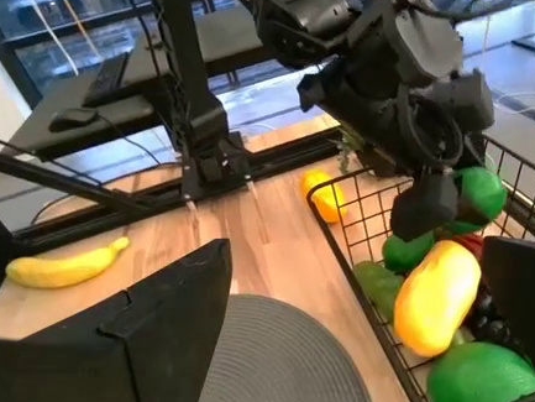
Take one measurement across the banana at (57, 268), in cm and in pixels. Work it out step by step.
Physical size ~ 16.4 cm
Endpoints: (10, 278), (115, 257)
Apparent size = sqrt((115 - 10)**2 + (278 - 257)**2) = 107 px
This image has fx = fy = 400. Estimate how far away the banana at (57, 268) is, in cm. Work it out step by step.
Depth = focal length * physical size / apparent size = 400 * 16.4 / 107 = 61.3 cm
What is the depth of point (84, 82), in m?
1.233
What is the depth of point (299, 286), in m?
0.489
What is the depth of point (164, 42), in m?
0.540
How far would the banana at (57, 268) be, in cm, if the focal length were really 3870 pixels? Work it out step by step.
Depth = focal length * physical size / apparent size = 3870 * 16.4 / 107 = 593.2 cm
